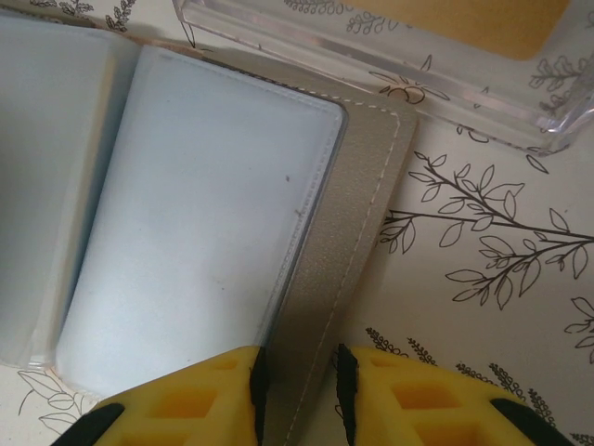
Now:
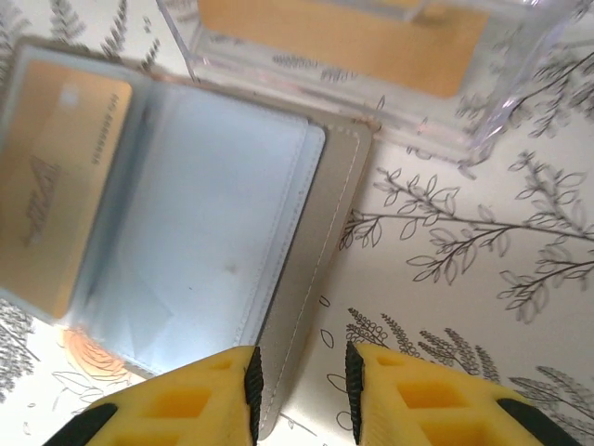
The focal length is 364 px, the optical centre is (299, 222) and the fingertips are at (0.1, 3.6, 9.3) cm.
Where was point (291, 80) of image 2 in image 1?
[308, 30]
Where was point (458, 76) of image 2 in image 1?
[540, 31]
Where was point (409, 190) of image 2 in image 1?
[456, 184]
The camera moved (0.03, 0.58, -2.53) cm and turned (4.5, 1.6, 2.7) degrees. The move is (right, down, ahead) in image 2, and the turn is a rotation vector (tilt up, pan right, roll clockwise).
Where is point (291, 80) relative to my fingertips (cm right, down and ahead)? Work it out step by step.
Same point in image 1: (308, 30)
Lens distortion: small
With the camera's turn undone = (308, 30) rotated by (-4.5, -1.6, -2.7) degrees = (290, 65)
Disparity in y = 65 − 80 = -15 px
Pixels from centre = 65 − 222 = -157 px
Depth = (focal length × move down − pixels from centre × move ahead) / disparity = (364 × 0.58 − (-157) × (-2.53)) / (-15) = (211.12 − 397.21) / (-15) = -186.09 / (-15) = 12.4 cm
Right of the camera = (x − centre x) × depth / focal length = (291 − 299) × 12.4 / 364 = -0.3 cm
Down from the camera = (y − centre y) × depth / focal length = (80 − 222) × 12.4 / 364 = -4.8 cm
From the fingertips = (right, down, depth) − fingertips = (-0.3, -4.8, 12.4) − (0.1, 3.6, 9.3) = (-0.4, -8.4, 3.1) cm
Between the fingers? no
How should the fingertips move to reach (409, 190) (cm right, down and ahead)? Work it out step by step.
Same point in image 1: (456, 184)
Lens distortion: small
With the camera's turn undone = (456, 184) rotated by (-4.5, -1.6, -2.7) degrees = (442, 206)
Disparity in x = 442 − 409 = 33 px
Pixels from centre = 442 − 299 = 143 px
Depth = (focal length × move right − pixels from centre × move ahead) / disparity = (364 × 0.03 − 143 × (-2.53)) / 33 = (10.92 − (-361.79)) / 33 = 372.71 / 33 = 11.3 cm
Right of the camera = (x − centre x) × depth / focal length = (409 − 299) × 11.3 / 364 = 3.4 cm
Down from the camera = (y − centre y) × depth / focal length = (190 − 222) × 11.3 / 364 = -1.0 cm
From the fingertips = (right, down, depth) − fingertips = (3.4, -1.0, 11.3) − (0.1, 3.6, 9.3) = (3.3, -4.6, 2.0) cm
Between the fingers? no
